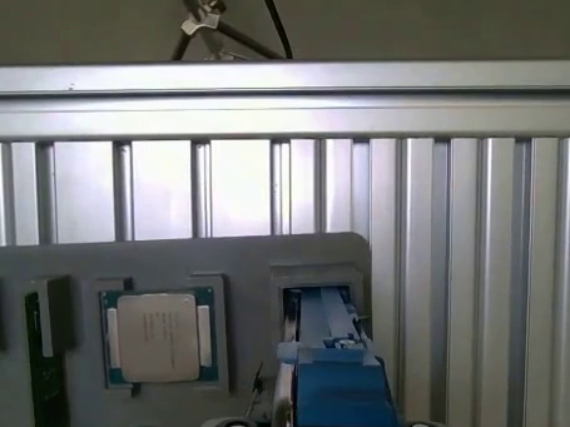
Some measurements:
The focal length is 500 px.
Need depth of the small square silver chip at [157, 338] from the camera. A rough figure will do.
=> About 23cm.
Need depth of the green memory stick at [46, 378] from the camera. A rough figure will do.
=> About 22cm.
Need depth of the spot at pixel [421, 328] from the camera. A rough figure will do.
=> About 25cm.
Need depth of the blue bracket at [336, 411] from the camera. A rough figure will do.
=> About 11cm.
